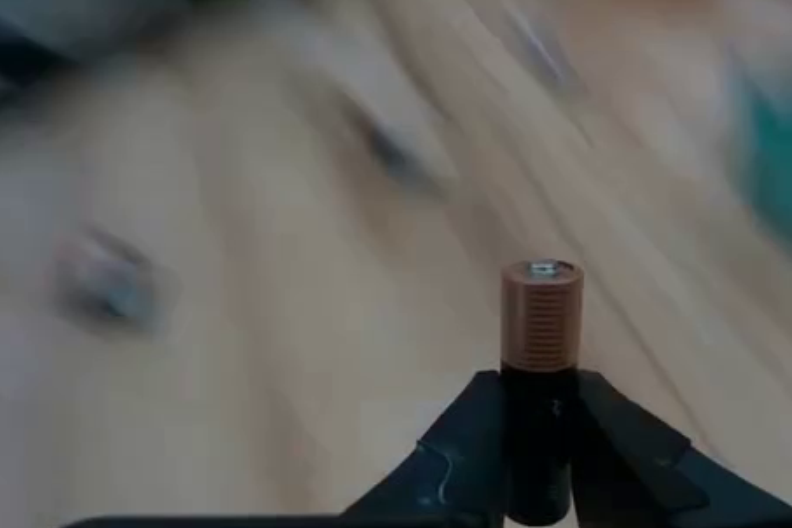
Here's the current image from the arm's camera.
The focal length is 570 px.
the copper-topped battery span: 0.02 meters.
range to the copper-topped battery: 0.09 meters.
